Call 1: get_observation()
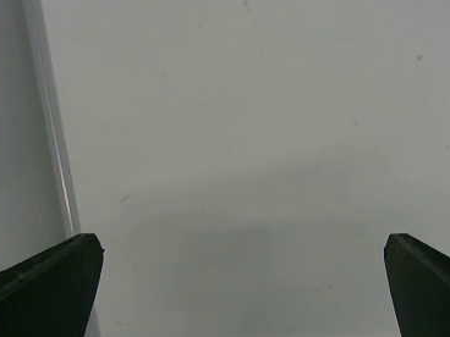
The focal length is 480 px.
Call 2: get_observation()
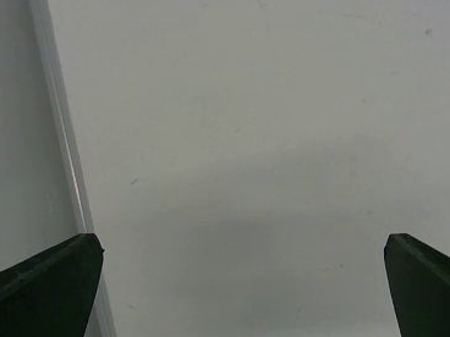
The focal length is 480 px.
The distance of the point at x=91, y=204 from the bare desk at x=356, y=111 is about 23.1cm.
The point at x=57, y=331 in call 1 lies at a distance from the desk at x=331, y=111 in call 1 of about 23.3cm.
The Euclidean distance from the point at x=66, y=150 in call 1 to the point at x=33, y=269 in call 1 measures 31.3cm.
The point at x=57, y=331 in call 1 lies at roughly 12.1cm from the camera.
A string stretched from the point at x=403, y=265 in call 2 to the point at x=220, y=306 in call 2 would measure 24.7cm.
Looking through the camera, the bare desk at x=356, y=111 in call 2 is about 30.2cm away.
